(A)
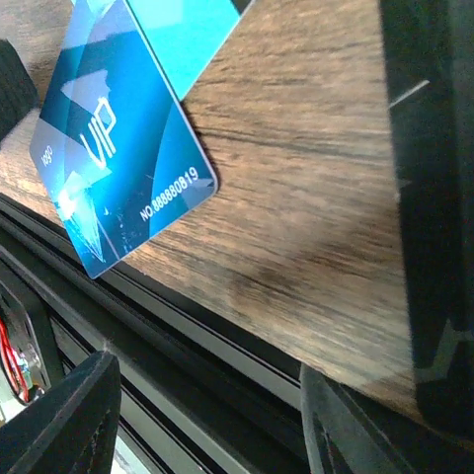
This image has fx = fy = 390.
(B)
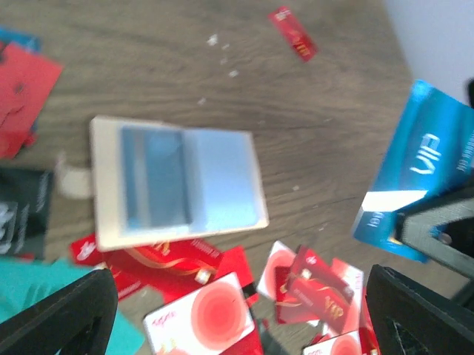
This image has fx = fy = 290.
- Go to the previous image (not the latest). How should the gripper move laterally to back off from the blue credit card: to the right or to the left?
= right
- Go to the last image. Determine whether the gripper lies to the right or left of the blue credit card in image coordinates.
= left
